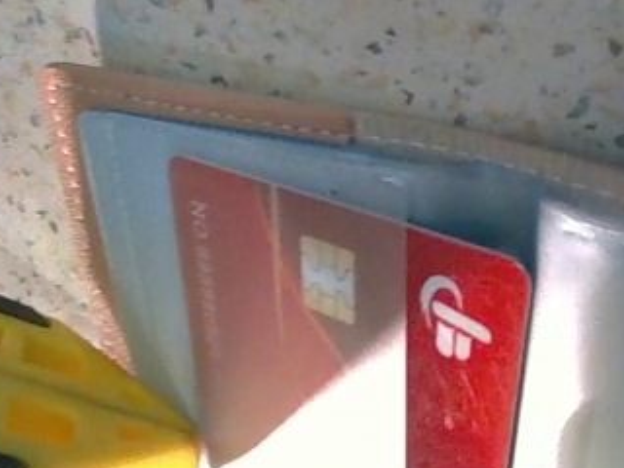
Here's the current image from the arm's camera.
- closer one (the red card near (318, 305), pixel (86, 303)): the red card near (318, 305)
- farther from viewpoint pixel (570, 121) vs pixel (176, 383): pixel (176, 383)
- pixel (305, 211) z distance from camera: 4.0 in
